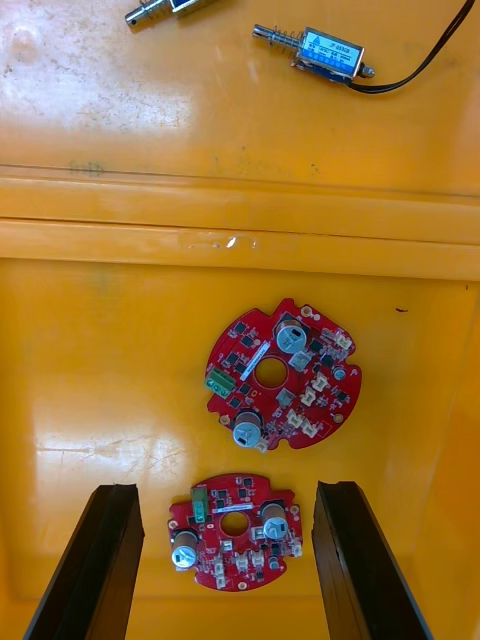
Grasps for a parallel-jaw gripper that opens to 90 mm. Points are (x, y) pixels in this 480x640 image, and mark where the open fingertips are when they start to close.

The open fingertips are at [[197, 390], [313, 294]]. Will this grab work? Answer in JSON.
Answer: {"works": true}

